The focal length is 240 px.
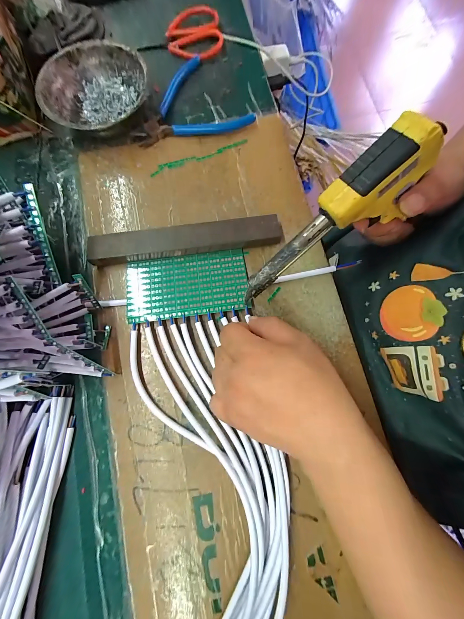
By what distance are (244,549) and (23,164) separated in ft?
1.597

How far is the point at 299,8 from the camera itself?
101.7 centimetres

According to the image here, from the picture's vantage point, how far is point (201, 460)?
234 mm

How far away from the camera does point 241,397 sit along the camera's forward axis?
0.171 m

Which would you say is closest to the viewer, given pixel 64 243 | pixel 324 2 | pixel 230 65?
pixel 64 243

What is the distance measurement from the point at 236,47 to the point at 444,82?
2.528m

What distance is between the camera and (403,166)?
0.170 m

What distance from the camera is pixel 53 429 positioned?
0.237 metres

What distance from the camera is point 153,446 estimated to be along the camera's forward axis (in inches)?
9.36

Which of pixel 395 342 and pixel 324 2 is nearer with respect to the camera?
pixel 395 342

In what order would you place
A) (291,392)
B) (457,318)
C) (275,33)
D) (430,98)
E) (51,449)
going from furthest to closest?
(430,98) > (275,33) > (51,449) > (457,318) > (291,392)

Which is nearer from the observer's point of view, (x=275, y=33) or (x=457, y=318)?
(x=457, y=318)

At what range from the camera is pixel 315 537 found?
220mm

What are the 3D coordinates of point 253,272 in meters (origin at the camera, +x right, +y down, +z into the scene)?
(0.024, -0.042, 0.276)

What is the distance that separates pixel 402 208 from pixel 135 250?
0.249 meters

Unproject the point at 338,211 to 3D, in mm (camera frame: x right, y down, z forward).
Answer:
(80, -74, 183)

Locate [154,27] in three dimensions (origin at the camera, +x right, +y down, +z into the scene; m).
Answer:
(-0.117, -0.426, 0.369)

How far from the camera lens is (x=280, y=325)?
0.208m

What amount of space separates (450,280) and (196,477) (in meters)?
0.283

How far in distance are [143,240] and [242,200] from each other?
125 millimetres

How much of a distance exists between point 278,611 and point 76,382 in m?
0.262

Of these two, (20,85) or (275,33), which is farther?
(275,33)

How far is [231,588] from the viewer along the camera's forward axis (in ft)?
0.701
